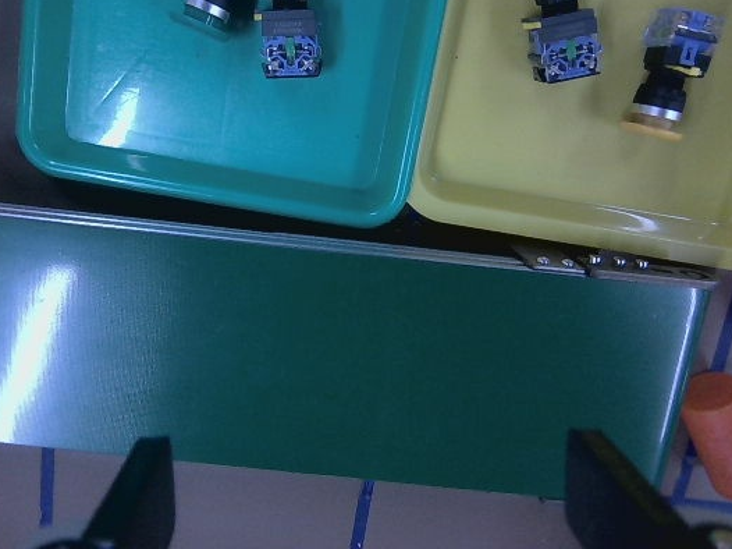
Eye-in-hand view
The approach depth from the fingertips to the orange cylinder at pixel (721, 420) is about 11 in.
To reach the orange cylinder at pixel (721, 420), the hand has to go right.
